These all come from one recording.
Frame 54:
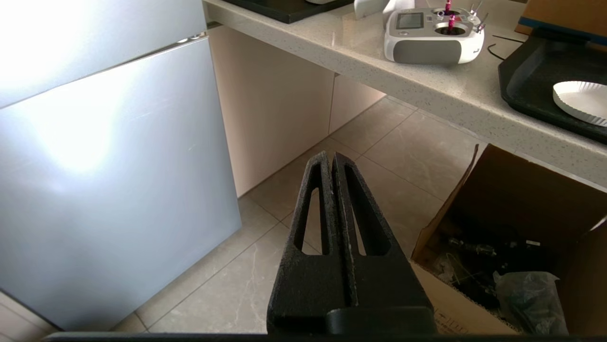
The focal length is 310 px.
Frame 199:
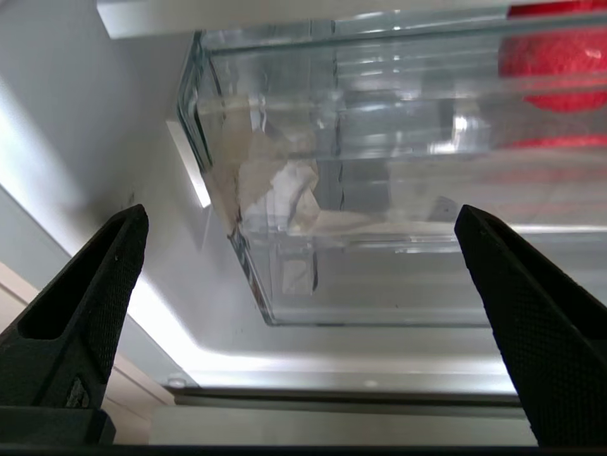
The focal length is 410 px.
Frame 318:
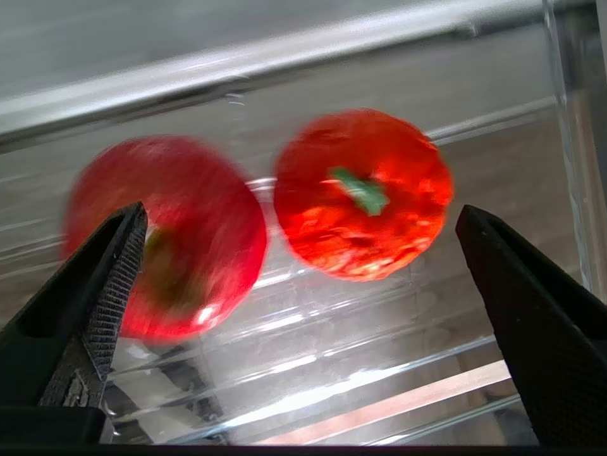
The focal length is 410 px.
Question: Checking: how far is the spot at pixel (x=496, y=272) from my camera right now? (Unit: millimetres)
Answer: Approximately 101 millimeters.

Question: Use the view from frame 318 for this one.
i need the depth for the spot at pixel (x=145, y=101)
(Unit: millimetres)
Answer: About 227 millimeters from the camera.

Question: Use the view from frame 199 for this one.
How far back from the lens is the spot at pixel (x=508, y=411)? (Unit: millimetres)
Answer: Somewhere near 225 millimeters.

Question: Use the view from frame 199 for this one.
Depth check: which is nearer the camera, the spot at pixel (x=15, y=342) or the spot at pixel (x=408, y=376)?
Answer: The spot at pixel (x=15, y=342) is closer.

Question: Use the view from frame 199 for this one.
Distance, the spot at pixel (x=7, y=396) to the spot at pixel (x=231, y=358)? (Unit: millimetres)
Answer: My estimate is 167 millimeters.

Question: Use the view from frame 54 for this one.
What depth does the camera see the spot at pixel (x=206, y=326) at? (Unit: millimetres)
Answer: About 998 millimeters from the camera.

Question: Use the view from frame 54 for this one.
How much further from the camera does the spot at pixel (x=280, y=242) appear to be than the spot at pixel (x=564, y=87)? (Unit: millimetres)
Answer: The spot at pixel (x=280, y=242) is 708 millimeters farther back.

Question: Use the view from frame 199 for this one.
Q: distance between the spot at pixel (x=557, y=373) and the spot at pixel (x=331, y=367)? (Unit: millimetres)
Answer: Best guess: 151 millimeters.

